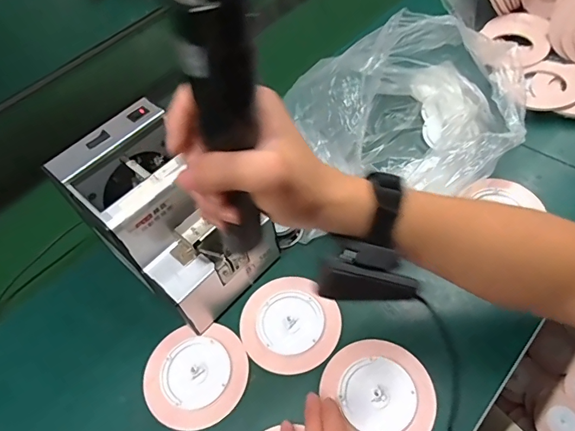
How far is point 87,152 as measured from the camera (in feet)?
1.375

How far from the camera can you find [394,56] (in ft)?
1.887

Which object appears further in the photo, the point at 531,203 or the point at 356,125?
the point at 531,203

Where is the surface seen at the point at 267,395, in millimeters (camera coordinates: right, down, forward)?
(-19, 170, 409)

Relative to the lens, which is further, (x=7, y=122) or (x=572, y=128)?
(x=7, y=122)

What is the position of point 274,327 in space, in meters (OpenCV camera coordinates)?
(-0.014, 0.114, 0.442)

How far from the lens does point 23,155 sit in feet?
2.775

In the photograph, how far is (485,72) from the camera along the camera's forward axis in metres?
0.540

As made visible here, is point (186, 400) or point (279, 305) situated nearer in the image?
point (186, 400)

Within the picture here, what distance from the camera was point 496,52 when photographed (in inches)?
20.64

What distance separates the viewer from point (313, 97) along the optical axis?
0.449 metres

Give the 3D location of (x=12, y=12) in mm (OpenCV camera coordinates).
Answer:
(-634, -469, 1008)

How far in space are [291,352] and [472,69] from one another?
41.0cm

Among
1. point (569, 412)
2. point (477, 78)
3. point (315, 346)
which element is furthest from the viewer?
point (569, 412)

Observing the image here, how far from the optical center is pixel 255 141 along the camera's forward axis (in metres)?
0.261

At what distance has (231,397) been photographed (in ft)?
1.348

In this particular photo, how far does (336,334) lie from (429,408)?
0.105 meters

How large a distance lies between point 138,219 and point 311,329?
0.648 ft

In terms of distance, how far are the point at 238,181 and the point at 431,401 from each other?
0.917 feet

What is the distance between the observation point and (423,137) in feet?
1.881

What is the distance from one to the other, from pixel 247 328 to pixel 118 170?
0.679 ft

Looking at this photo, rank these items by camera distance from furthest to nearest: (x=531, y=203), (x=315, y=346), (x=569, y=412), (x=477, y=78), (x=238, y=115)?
(x=569, y=412) > (x=477, y=78) > (x=531, y=203) > (x=315, y=346) > (x=238, y=115)

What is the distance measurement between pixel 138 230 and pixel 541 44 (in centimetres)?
61.9
